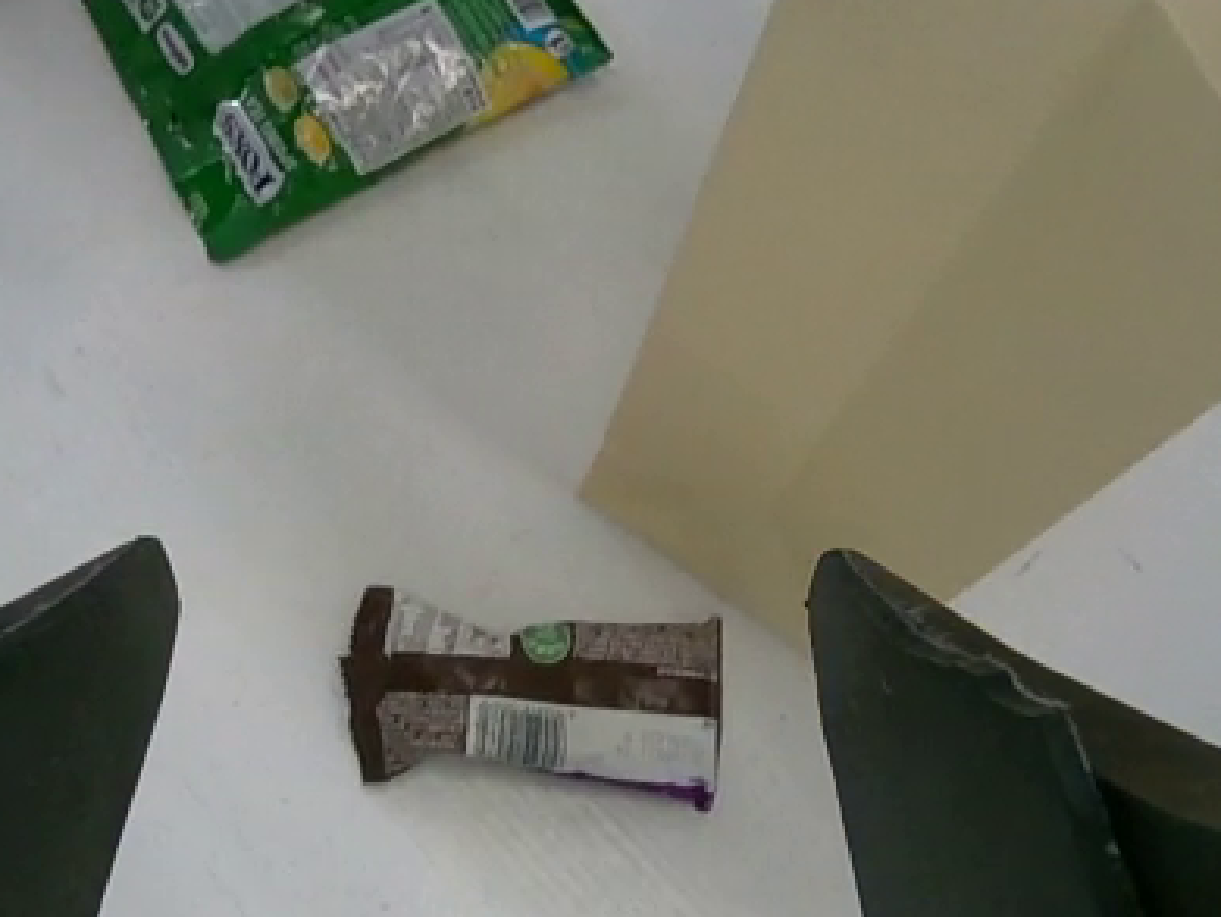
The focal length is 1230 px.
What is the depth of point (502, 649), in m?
0.378
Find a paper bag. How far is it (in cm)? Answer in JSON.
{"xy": [1156, 14], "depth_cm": 17.7}
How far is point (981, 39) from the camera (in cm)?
18.5
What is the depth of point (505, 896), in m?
0.377
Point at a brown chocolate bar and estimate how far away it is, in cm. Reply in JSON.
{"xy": [615, 702], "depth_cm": 38.2}
